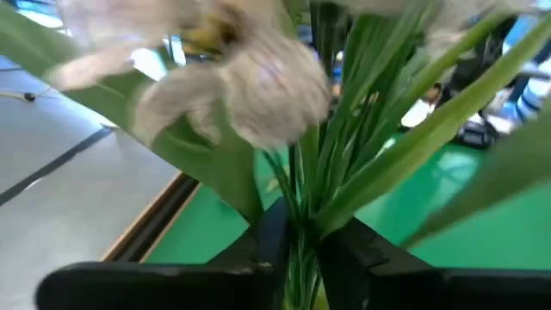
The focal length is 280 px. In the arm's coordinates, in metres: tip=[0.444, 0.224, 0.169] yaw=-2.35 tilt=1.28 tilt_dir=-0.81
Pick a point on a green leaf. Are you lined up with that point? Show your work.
Green leaf: pixel (381, 175)
Where the gripper would land if lowered straight down: (303, 206)
Offset right in the image ≈ 0.019 m
Offset up in the image ≈ -0.012 m (measured in the arm's xy plane; from this camera angle, the point appears above the landing spot)
Image right, in the arm's axes = (cos(yaw), sin(yaw)) = (cos(-2.35), sin(-2.35)) = (-0.703, -0.711)
Image up, in the arm's axes = (-sin(yaw), cos(yaw)) = (0.711, -0.703)
Move = offset right · image right + offset up · image up = 0.019 · (-0.703, -0.711) + (-0.012) · (0.711, -0.703) = (-0.022, -0.005) m
Target = tip + move = (0.444, 0.224) + (-0.022, -0.005) = (0.422, 0.219) m
Length of the move = √((-0.022)² + (-0.005)²) = 0.023 m
Lined up (within 0.02 m)? 0.023 ≥ 0.02, so no
